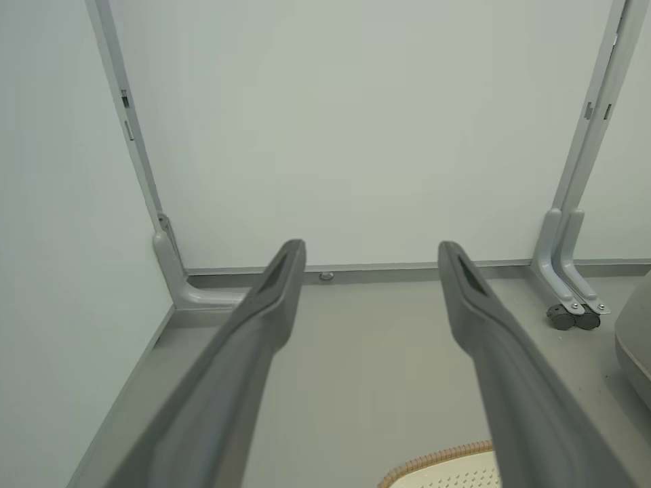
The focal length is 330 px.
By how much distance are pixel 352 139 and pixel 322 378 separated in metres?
0.50

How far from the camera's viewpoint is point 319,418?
613 millimetres

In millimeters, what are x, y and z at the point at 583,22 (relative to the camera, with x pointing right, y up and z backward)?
(511, 443, -573)

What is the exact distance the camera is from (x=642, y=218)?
78.4 cm

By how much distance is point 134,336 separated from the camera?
24.57 inches

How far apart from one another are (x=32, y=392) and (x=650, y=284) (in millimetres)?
926

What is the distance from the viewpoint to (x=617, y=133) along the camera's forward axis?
26.69 inches

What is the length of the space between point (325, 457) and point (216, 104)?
0.68 metres

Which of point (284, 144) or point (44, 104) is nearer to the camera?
point (44, 104)

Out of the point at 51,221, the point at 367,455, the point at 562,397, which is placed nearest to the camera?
the point at 562,397

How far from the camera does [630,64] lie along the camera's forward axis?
1.980 ft

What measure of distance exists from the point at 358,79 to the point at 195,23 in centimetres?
30.9

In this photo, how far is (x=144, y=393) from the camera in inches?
26.86

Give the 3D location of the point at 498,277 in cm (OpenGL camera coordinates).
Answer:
(50.1, -9.8, -91.2)

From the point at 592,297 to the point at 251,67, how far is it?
3.044 feet

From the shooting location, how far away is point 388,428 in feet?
1.92

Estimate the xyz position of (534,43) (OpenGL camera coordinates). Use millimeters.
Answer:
(418, 403, -598)

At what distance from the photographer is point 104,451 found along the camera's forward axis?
593 millimetres

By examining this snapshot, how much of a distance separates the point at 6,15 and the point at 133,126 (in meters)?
0.31

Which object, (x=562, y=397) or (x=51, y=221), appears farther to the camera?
(x=51, y=221)

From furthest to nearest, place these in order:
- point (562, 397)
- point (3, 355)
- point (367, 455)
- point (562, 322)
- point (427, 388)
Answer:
point (562, 322) > point (427, 388) > point (367, 455) > point (3, 355) > point (562, 397)

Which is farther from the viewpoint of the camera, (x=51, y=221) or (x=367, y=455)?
(x=367, y=455)

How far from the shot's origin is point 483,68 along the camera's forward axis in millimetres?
623
